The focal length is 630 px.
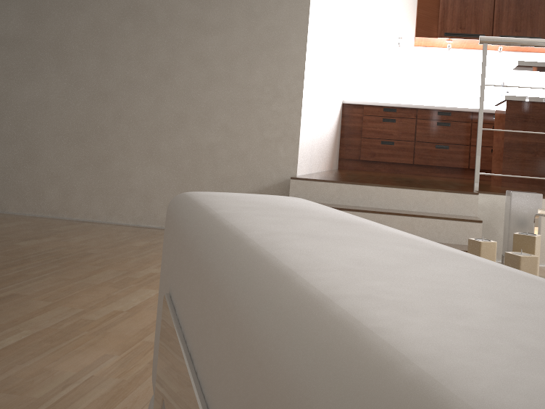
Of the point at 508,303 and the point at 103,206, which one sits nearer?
the point at 508,303

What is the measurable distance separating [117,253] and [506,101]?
11.6 feet

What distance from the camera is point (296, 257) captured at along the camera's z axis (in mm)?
304

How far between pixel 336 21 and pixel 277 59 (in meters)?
1.86

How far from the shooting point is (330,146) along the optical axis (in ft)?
20.8

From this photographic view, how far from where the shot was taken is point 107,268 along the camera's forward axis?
314 cm

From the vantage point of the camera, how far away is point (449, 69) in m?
7.59

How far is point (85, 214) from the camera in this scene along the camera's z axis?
15.6 feet

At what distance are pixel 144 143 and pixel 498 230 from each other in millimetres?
2532

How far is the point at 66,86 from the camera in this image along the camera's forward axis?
185 inches

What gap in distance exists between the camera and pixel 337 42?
6.20 meters

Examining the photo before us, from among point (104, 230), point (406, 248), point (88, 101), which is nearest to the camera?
point (406, 248)

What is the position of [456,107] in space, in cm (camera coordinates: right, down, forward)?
(208, -108, 698)

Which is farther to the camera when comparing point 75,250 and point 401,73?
point 401,73

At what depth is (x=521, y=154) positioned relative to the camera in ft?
17.4

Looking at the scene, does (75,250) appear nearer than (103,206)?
Yes

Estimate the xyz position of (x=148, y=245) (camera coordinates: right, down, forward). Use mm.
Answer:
(-734, 235, 3883)

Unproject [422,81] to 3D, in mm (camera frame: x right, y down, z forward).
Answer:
(1855, -1512, 7666)

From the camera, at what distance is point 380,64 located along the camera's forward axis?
7.75 m

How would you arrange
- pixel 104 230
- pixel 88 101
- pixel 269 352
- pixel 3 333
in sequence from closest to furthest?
1. pixel 269 352
2. pixel 3 333
3. pixel 104 230
4. pixel 88 101

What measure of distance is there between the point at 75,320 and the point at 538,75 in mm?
6722

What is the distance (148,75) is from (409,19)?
4255 mm

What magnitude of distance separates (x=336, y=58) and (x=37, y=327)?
15.4 feet
